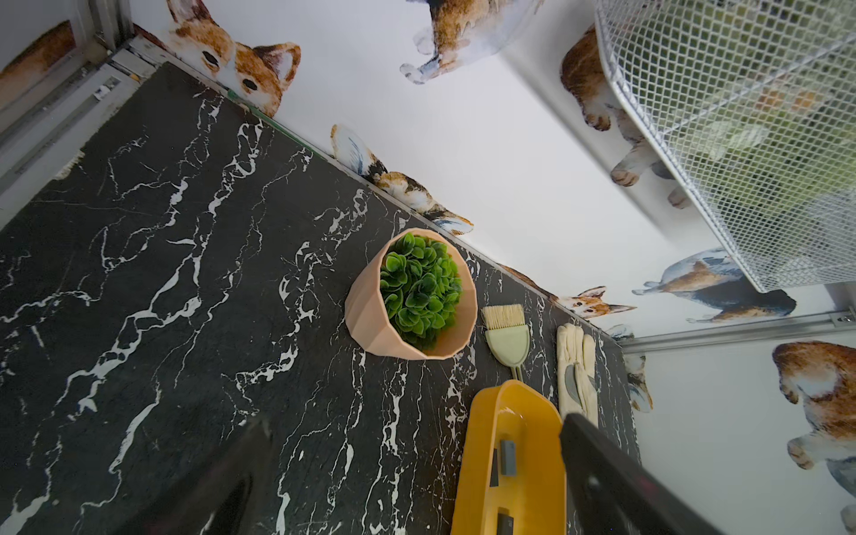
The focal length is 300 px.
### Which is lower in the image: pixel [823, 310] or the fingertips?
the fingertips

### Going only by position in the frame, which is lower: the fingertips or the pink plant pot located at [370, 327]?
the fingertips

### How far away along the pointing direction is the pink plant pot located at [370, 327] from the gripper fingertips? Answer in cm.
18.9cm

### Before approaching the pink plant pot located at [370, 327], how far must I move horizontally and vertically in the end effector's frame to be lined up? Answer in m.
left 0.051m, then down 0.112m

